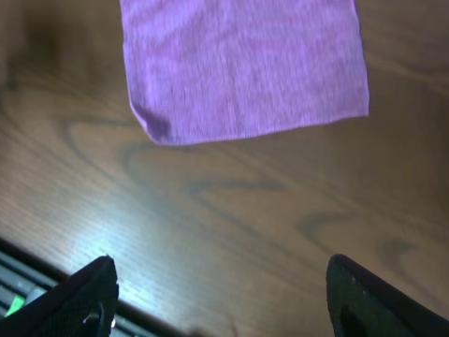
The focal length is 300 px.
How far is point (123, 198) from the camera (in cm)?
37.0
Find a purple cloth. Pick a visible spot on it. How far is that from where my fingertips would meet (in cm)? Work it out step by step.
Where the fingertips would meet: pixel (217, 278), depth ≈ 9.5 cm
Purple cloth: pixel (246, 68), depth ≈ 37.8 cm
Forward = object depth − fingertip depth = 37.8 − 9.5 = 28.3 cm
Right of the fingertips ≈ 3.6 cm
Down from the fingertips ≈ -15.7 cm
Straight-line distance = √(forward² + right² + down²) = √(28.3² + 3.6² + (-15.7)²) = 32.6 cm
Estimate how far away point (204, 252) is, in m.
0.35
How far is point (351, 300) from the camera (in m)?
0.08
